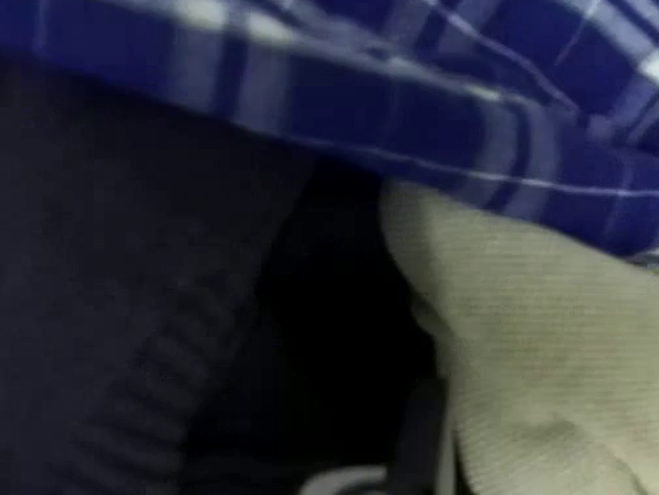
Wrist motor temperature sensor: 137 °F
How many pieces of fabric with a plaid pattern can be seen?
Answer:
One
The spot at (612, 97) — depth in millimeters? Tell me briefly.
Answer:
About 280 mm.
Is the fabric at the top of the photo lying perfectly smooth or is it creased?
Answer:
It is creased, with folds visible in it.
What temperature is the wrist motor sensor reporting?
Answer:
137 °F
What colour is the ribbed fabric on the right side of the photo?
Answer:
Beige
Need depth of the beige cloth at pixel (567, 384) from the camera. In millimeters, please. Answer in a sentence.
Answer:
It's roughly 248 mm from the lens.
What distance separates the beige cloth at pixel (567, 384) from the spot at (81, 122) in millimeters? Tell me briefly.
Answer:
Just about 133 mm.
